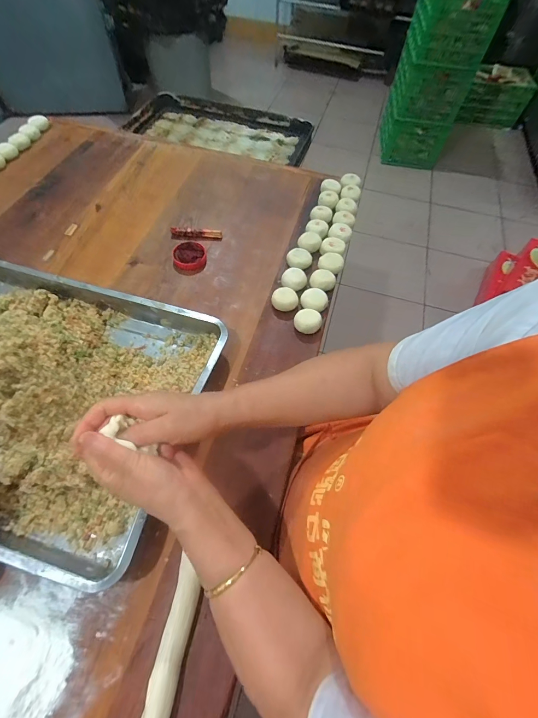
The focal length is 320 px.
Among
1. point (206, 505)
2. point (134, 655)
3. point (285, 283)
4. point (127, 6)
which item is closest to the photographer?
point (206, 505)

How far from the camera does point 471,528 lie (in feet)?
0.587

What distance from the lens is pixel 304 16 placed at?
201.6 centimetres

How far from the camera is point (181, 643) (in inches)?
14.15

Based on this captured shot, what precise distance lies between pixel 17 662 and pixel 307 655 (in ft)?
1.077

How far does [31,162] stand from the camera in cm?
79.7

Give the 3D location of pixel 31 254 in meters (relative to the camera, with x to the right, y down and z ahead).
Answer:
(-0.481, -0.211, 0.647)

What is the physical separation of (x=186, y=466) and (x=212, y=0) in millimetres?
2252

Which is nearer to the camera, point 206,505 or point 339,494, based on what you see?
point 339,494

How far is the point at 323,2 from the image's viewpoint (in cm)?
192.0

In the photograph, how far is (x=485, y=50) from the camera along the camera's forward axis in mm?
1577

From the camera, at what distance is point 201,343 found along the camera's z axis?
0.553 meters

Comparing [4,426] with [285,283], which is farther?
[285,283]

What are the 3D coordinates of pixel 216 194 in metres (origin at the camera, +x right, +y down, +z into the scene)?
(-0.127, -0.394, 0.767)

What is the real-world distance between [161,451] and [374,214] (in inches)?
67.12

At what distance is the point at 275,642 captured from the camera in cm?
27.2

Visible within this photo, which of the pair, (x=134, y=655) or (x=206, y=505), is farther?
(x=134, y=655)

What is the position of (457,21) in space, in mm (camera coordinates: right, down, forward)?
(783, -1403, 1328)

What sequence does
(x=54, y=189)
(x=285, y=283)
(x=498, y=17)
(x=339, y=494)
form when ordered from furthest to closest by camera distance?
(x=498, y=17) → (x=54, y=189) → (x=285, y=283) → (x=339, y=494)

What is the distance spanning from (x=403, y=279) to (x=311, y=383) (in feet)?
4.138

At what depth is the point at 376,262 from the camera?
1579mm

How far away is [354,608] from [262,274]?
1.870 ft

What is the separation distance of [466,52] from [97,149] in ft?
5.627
